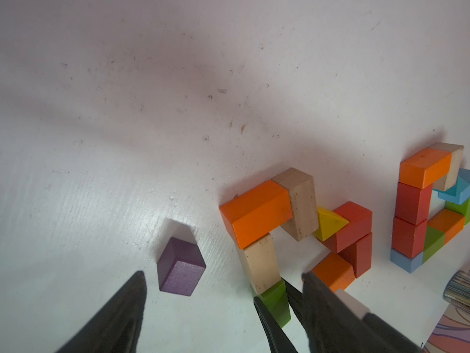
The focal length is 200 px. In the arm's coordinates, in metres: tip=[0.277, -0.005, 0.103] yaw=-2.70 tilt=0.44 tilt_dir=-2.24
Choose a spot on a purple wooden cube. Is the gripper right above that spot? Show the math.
Purple wooden cube: at (182, 267)
Going straight down, the gripper lands at: (179, 202)
Error right in the image ≈ -0.007 m
Error up in the image ≈ -0.040 m
Image right, in the arm's axes = (cos(yaw), sin(yaw)) = (cos(-2.70), sin(-2.70)) = (-0.904, -0.427)
Image up, in the arm's axes = (-sin(yaw), cos(yaw)) = (0.427, -0.904)
Move = error right × image right + error up × image up = -0.007 × (-0.904, -0.427) + (-0.040) × (0.427, -0.904) = (-0.011, 0.039) m
Target = tip + move = (0.277, -0.005) + (-0.011, 0.039) = (0.266, 0.034) m
Distance to move = √((-0.011)² + 0.039²) = 0.041 m
Lined up (within 0.02 m)? 0.041 ≥ 0.02, so no
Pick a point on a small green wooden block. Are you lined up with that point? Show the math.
Small green wooden block: at (276, 300)
Going straight down, the gripper lands at: (179, 202)
Error right in the image ≈ 0.088 m
Error up in the image ≈ -0.109 m
Image right, in the arm's axes = (cos(yaw), sin(yaw)) = (cos(-2.70), sin(-2.70)) = (-0.904, -0.427)
Image up, in the arm's axes = (-sin(yaw), cos(yaw)) = (0.427, -0.904)
Move = error right × image right + error up × image up = 0.088 × (-0.904, -0.427) + (-0.109) × (0.427, -0.904) = (-0.126, 0.061) m
Target = tip + move = (0.277, -0.005) + (-0.126, 0.061) = (0.151, 0.056) m
Distance to move = √((-0.126)² + 0.061²) = 0.140 m
Lined up (within 0.02 m)? 0.140 ≥ 0.02, so no
